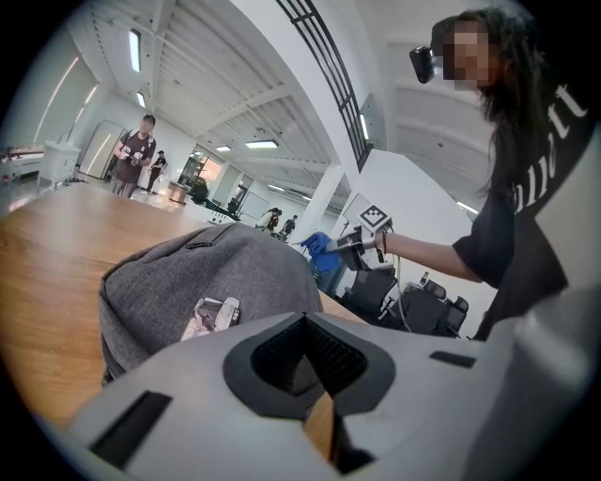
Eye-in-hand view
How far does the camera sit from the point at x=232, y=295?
149 mm

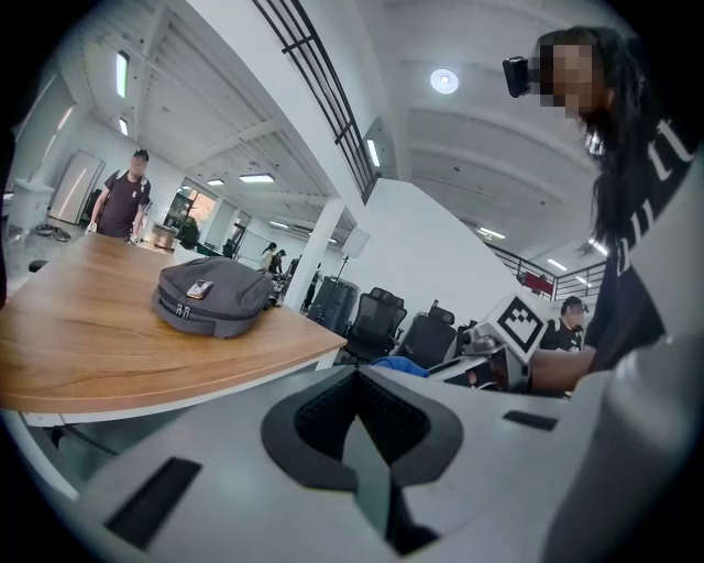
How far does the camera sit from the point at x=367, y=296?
2208 mm

